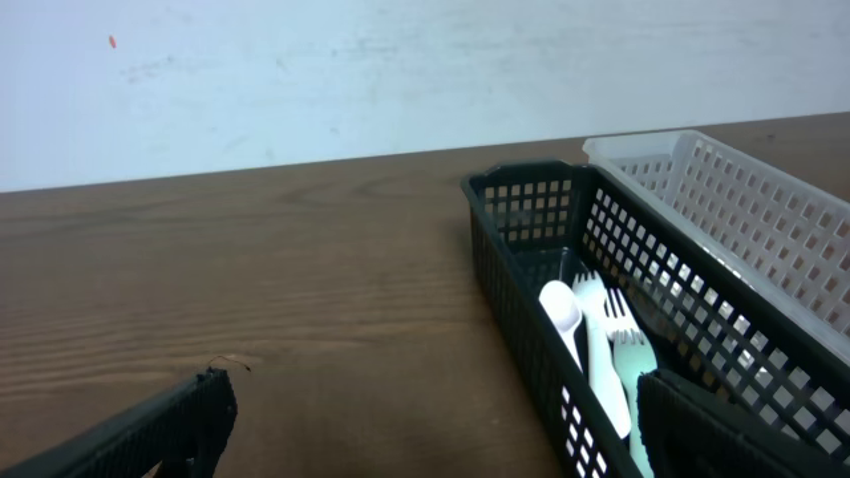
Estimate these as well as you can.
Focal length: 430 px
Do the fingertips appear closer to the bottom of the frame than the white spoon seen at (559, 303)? yes
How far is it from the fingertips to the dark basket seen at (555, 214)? 0.333 m
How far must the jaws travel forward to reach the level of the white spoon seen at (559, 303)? 0.215 m
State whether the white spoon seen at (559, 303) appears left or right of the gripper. right
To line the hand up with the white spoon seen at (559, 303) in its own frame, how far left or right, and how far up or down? 0.104 m right, 0.124 m down
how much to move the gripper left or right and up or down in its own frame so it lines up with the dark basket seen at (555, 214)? 0.118 m right, 0.083 m down
